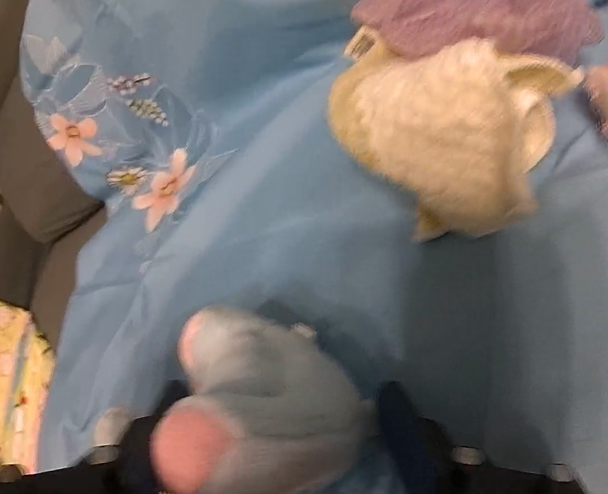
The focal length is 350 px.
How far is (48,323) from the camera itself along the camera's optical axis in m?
0.516

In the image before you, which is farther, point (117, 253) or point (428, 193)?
point (117, 253)

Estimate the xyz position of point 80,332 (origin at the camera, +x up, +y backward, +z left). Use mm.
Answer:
(-95, -348, 269)

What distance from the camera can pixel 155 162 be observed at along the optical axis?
1.432ft

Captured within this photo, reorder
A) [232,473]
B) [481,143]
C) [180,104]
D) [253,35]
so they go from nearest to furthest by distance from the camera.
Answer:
1. [232,473]
2. [481,143]
3. [253,35]
4. [180,104]

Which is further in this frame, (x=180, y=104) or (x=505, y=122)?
(x=180, y=104)

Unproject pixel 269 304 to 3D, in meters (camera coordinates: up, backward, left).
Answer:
(-0.031, -0.188, 0.019)

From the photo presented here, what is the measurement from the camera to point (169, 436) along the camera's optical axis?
2.67 inches

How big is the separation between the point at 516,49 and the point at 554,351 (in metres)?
0.106

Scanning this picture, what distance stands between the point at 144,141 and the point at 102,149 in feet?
0.216

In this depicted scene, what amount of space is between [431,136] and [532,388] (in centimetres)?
8.8

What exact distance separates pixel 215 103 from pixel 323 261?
0.253m

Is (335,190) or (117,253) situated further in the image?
(117,253)

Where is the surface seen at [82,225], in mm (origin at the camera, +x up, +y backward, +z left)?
(56, -589, 434)

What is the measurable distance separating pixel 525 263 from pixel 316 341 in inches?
3.87

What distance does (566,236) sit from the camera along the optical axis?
10.4 cm

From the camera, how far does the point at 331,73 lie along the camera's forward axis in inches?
10.38

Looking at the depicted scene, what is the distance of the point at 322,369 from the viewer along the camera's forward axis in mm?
107

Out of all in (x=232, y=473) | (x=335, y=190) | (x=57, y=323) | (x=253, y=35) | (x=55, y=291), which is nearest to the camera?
(x=232, y=473)

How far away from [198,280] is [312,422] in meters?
0.176

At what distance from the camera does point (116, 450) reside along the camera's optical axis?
0.068 m

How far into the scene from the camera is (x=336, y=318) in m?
0.156

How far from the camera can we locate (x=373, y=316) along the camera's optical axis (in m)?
0.145
